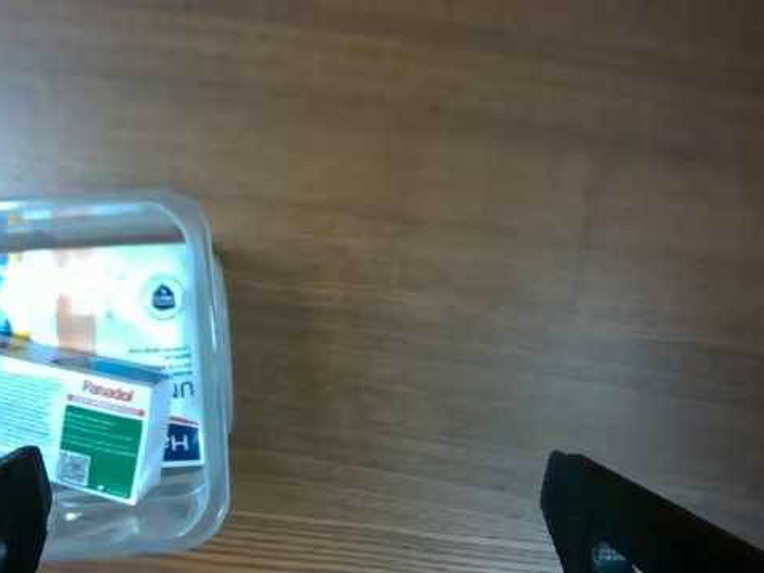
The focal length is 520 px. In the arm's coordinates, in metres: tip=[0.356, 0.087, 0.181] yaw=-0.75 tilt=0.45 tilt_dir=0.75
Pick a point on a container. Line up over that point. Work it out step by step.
Container: pixel (99, 527)
Going straight down, the gripper lands at: (299, 355)
Gap right in the image: about -0.080 m
Gap up in the image: about -0.059 m
Image right, in the arm's axes = (cos(yaw), sin(yaw)) = (cos(-0.75), sin(-0.75)) = (0.732, -0.682)
Image up, in the arm's axes = (-sin(yaw), cos(yaw)) = (0.682, 0.732)
Move = gap right * image right + gap up * image up = -0.080 * (0.732, -0.682) + (-0.059) * (0.682, 0.732) = (-0.099, 0.011) m
Goal = tip + move = (0.356, 0.087) + (-0.099, 0.011) = (0.257, 0.098) m
Length of the move = sqrt((-0.099)^2 + 0.011^2) = 0.100 m
Lined up before moving (within 0.02 m)? 0.100 >= 0.02, so no
